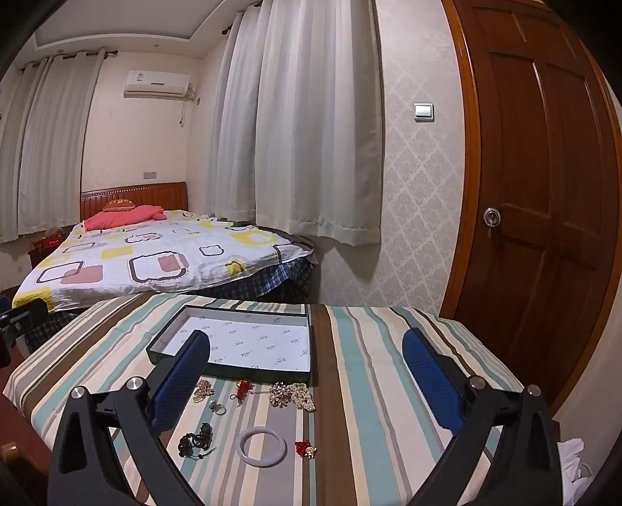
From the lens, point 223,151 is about 160cm away.
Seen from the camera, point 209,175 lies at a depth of 184cm.
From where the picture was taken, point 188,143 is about 250cm away.
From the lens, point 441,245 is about 83cm away.
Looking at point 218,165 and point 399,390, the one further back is point 218,165.
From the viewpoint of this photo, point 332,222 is 112cm away.
